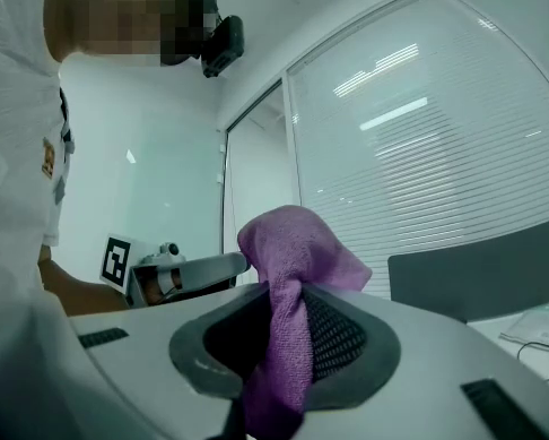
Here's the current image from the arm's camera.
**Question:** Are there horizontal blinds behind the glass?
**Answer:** Yes, horizontal blinds can be seen behind the glass.

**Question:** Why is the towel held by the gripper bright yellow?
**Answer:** The towel in the gripper is actually purple, not yellow.

**Question:** How much distance lies between the spot at x=139, y=127 and the cloth at x=290, y=247, point to point? In cm, please. Number only.
**Answer:** 184.8

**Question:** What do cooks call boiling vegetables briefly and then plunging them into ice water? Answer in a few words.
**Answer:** Blanching and shocking

**Question:** The cloth at x=290, y=247: less than 30 centimetres from camera? Answer yes or no.
**Answer:** yes

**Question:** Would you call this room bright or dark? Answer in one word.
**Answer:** Bright

